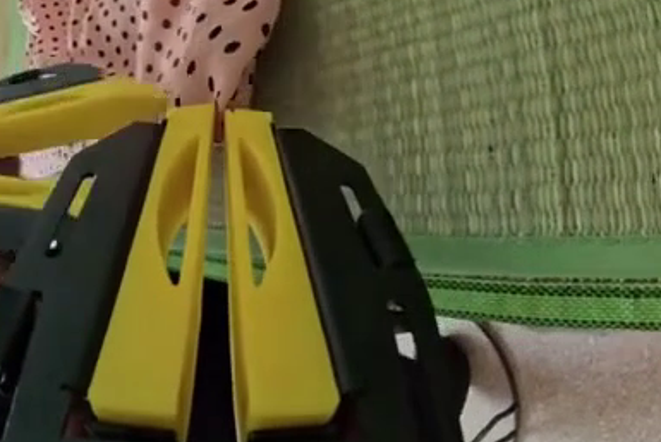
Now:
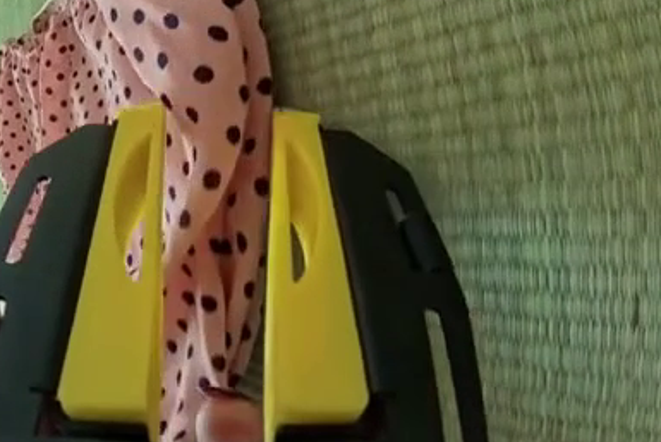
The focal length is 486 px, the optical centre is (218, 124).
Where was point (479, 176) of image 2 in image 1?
out of view
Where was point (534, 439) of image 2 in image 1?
out of view
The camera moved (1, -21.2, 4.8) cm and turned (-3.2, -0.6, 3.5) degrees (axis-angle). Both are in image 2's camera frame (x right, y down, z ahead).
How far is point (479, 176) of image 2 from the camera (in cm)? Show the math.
Same point in image 1: out of view, so can't triangulate
Estimated depth ≈ 13.4 cm
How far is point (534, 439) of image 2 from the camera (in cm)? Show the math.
Same point in image 1: out of view, so can't triangulate
Estimated depth ≈ 11.1 cm
